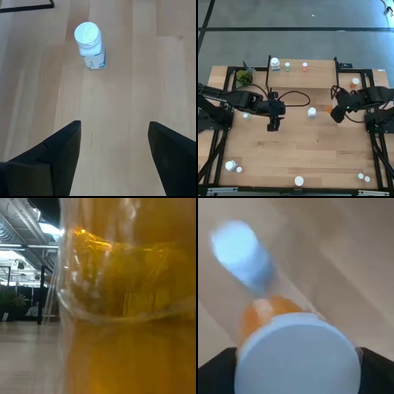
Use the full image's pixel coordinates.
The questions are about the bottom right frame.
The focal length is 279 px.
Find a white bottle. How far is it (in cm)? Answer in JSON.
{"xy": [241, 251], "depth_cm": 23.2}
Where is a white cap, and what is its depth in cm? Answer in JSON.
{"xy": [247, 386], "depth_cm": 9.4}
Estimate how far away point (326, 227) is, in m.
0.31
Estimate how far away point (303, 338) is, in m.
0.09
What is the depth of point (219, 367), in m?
0.08
